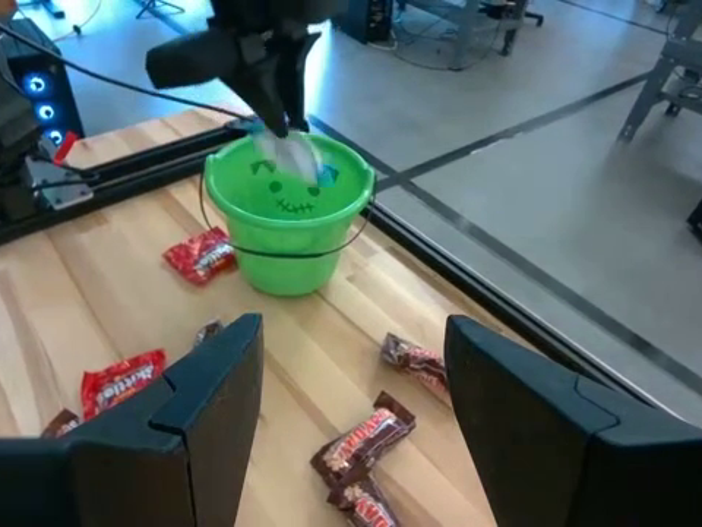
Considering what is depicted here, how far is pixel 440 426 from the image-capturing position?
1.447 ft

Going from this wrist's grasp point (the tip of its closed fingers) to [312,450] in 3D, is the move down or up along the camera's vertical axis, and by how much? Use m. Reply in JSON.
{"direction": "down", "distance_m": 0.143}

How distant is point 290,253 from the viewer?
45.3 centimetres

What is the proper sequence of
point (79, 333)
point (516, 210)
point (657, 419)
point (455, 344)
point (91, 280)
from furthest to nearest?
1. point (516, 210)
2. point (91, 280)
3. point (79, 333)
4. point (455, 344)
5. point (657, 419)

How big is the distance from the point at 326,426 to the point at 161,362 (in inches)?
6.63

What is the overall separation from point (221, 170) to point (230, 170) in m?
0.018

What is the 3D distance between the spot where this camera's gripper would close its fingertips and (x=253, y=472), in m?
0.332

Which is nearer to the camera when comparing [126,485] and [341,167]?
[126,485]

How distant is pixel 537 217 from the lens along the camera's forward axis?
2165mm

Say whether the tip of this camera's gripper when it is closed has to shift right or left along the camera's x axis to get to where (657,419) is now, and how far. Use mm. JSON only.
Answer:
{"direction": "right", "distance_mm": 38}

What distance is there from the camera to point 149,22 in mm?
3532

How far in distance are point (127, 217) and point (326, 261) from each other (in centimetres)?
29.6

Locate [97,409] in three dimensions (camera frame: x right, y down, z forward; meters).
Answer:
(-0.223, 0.128, 0.402)

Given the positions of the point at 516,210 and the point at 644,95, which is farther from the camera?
the point at 644,95

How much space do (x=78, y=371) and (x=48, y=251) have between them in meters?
0.189

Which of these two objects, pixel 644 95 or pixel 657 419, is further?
pixel 644 95

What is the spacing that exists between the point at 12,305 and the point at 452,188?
6.575 feet

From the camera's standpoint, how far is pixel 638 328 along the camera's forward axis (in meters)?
1.736

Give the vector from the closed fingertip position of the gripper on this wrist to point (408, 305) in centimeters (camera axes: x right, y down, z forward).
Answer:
(6.1, 2.9, 43.5)

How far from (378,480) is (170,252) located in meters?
0.344

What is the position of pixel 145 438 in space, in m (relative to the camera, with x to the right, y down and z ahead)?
(-0.025, 0.021, 0.055)

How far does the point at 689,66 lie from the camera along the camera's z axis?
7.946ft

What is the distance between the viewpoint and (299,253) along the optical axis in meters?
0.454

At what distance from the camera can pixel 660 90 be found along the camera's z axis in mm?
2614

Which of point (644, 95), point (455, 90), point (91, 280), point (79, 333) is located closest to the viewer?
point (79, 333)

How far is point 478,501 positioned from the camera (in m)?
0.396

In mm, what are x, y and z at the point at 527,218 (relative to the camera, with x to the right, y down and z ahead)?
(775, -198, 2147)
